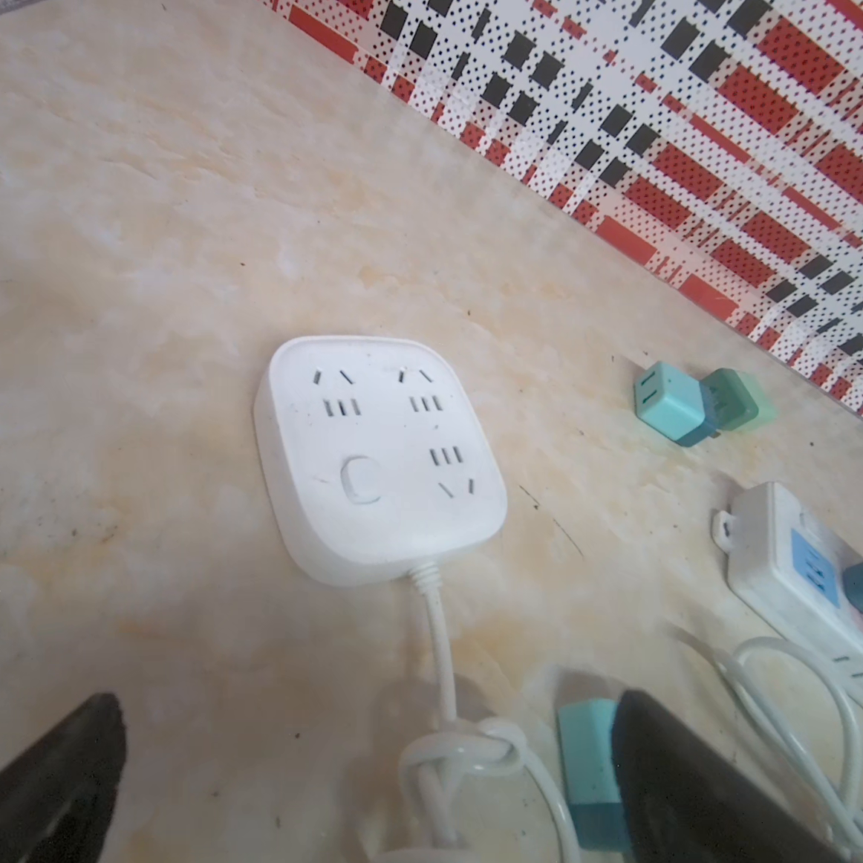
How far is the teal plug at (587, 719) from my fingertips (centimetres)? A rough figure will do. The teal plug at (587, 719) is located 14 centimetres from the end effector's fingertips.
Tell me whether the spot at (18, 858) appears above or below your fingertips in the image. In the image, the spot at (18, 858) is below the fingertips.
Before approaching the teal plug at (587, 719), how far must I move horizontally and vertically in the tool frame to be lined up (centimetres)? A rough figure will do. Aligning the claw with the teal plug at (587, 719) in the end effector's frame takes 9 centimetres to the right and 9 centimetres down.
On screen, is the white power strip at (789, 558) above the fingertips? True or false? True.
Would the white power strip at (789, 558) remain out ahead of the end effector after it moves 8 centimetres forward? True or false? true
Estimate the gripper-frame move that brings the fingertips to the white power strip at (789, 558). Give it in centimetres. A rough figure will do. In the end effector's own frame, reaching the white power strip at (789, 558) takes a move of 24 centimetres to the right, 10 centimetres down and 16 centimetres forward.
